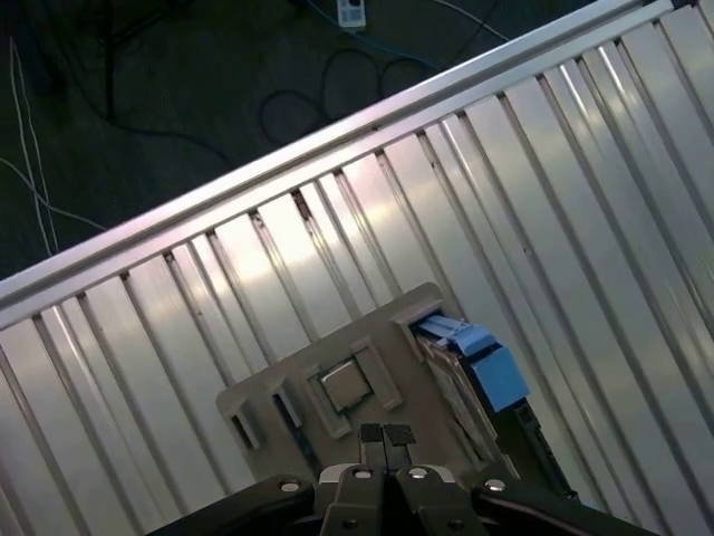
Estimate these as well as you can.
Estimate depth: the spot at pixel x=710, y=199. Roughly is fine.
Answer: 39 cm
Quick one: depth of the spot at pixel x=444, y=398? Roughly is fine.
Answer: 36 cm
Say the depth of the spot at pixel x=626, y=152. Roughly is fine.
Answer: 39 cm
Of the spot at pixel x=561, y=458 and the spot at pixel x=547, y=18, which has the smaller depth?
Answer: the spot at pixel x=561, y=458
